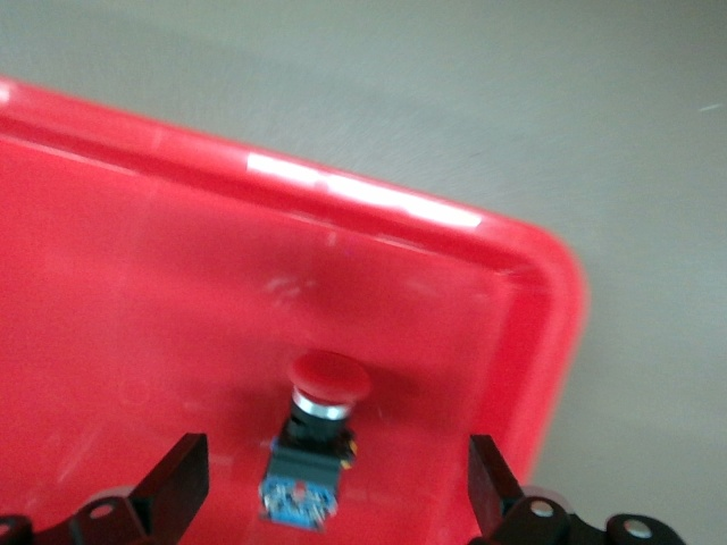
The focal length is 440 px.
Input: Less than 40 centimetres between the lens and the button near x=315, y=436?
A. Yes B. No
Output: A
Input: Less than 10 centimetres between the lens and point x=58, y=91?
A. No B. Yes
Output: A
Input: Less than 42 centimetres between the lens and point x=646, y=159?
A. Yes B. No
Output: A
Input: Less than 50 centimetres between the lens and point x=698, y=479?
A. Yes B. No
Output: A
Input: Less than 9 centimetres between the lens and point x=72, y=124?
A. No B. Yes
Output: A
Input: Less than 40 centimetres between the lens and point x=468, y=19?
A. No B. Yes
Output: B
